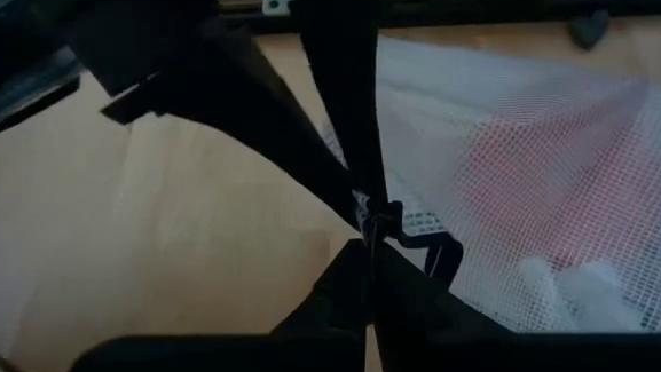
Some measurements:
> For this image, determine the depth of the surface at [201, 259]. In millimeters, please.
about 271 mm
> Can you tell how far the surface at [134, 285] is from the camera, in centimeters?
about 26.6 cm
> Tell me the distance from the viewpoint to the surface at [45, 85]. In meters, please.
about 0.097 m
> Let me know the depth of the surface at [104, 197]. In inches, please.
about 11.8 in
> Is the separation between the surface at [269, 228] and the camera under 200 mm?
no
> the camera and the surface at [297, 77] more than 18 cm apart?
yes
